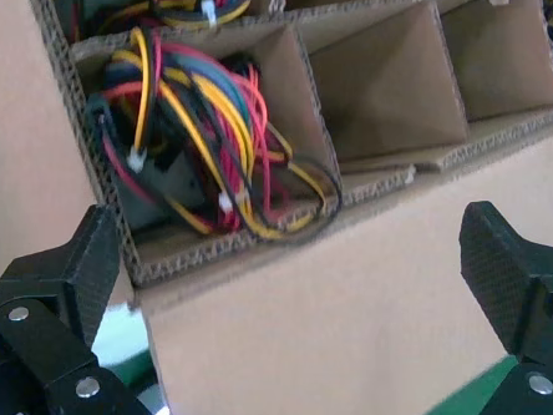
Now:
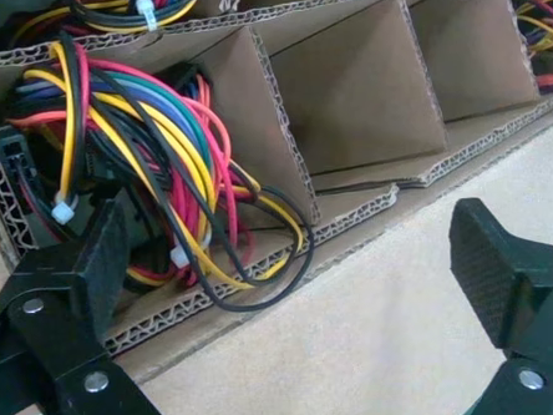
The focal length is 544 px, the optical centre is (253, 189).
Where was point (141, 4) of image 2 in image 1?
[205, 4]
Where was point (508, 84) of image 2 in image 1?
[536, 86]
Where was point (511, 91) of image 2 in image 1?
[538, 93]
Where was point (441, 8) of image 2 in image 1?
[479, 13]
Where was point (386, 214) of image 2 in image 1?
[402, 191]
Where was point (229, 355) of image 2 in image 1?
[257, 285]
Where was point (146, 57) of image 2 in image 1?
[210, 46]
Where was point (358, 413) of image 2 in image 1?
[365, 354]
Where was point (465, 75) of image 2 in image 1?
[497, 76]
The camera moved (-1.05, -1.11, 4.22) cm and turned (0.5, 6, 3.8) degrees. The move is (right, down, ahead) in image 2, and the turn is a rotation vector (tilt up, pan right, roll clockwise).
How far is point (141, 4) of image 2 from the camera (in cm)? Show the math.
In image 1: (205, 4)
Lens distortion: small
With the camera's turn undone = (205, 4) rotated by (-0.5, -6, -3.8) degrees = (135, 12)
Disparity in y = 12 - 4 = 8 px, too small to triangulate
Estimated depth ≈ 16.5 cm
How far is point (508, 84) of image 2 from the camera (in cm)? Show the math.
In image 1: (536, 86)
Lens distortion: small
With the camera's turn undone = (536, 86) rotated by (-0.5, -6, -3.8) degrees = (460, 80)
Disparity in x = 460 - 508 = -48 px
Pixels from centre = 460 - 253 = 207 px
Depth = (focal length · move right - pixels from centre · move ahead) / disparity = (544 · (-1.05) - 207 · 4.22) / (-48) = (-571.2 - 873.54) / (-48) = -1444.74 / (-48) = 30.1 cm
